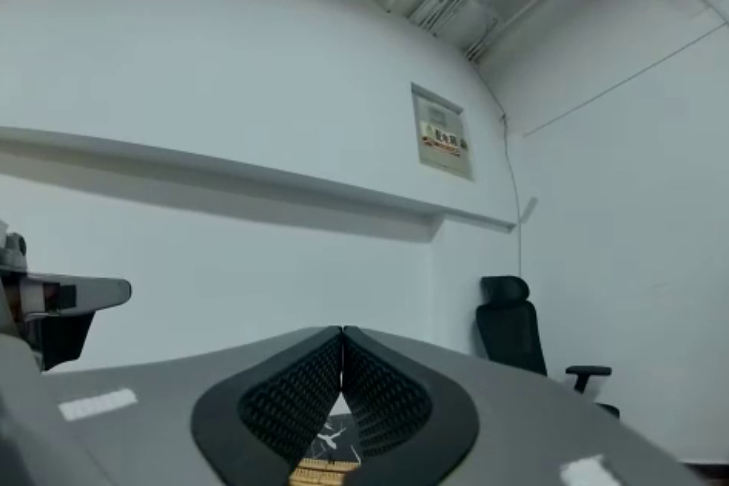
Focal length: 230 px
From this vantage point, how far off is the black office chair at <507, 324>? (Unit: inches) about 36.8in
